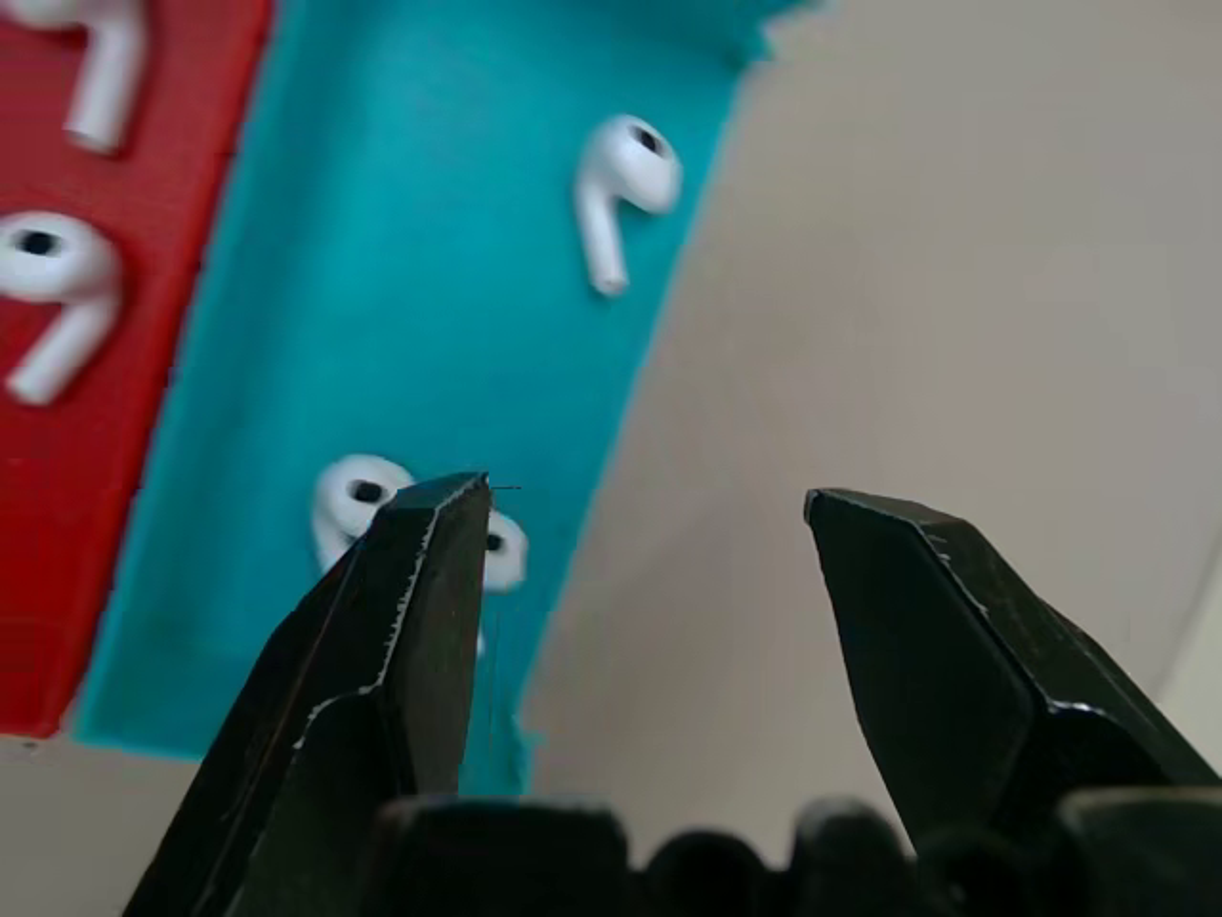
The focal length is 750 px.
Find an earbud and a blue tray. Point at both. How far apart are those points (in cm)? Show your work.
Earbud: pixel (58, 258), depth: about 11.5 cm
Blue tray: pixel (396, 306), depth: about 13.7 cm
Offset across the image: about 4.6 cm
Depth offset = 13.7 - 11.5 = 2.2 cm
Distance = sqrt(offset across the image^2 + depth offset^2) = sqrt(4.6^2 + 2.2^2) = 5.1 cm
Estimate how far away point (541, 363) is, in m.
0.148
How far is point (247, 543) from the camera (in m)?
0.135
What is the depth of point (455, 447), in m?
0.146
